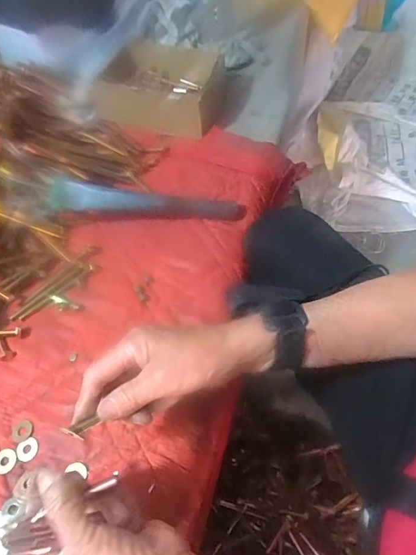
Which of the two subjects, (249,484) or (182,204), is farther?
(249,484)

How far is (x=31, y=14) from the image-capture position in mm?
797

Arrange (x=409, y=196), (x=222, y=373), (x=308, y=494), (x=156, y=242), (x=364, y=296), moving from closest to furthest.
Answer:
(x=222, y=373) → (x=364, y=296) → (x=156, y=242) → (x=308, y=494) → (x=409, y=196)

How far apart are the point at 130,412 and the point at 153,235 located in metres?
0.267

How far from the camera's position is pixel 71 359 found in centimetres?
44.5

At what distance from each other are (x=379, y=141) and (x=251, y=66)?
1.845 feet

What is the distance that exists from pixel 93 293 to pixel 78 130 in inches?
11.84

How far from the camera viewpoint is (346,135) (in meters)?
1.093

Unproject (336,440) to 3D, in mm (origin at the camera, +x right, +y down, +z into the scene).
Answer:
(236, 300, 739)

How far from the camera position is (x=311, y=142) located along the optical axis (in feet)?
3.879

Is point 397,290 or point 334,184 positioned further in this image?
point 334,184

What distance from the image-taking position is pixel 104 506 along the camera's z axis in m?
0.289

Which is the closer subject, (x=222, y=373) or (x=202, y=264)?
(x=222, y=373)

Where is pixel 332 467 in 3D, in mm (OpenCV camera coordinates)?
(220, 336, 711)

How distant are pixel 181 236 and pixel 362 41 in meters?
1.166

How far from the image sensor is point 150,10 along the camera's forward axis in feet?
2.490

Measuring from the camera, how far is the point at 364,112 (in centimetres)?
129.2

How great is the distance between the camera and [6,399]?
42.8 cm

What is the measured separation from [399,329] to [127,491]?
27.6 centimetres

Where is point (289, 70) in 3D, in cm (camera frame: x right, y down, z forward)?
(19.8, -50.1, 100.1)

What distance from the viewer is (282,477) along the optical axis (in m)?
0.666

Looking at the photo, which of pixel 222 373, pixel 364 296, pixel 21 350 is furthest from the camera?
pixel 21 350

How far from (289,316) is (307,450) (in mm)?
499
